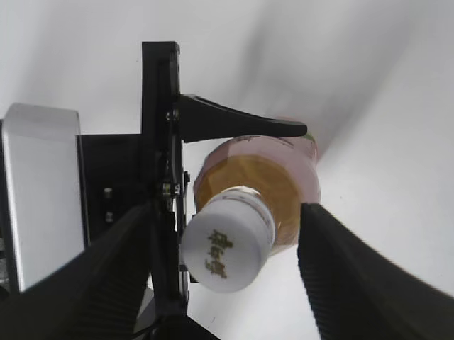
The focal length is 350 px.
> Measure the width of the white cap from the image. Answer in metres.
0.033
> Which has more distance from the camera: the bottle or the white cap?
bottle
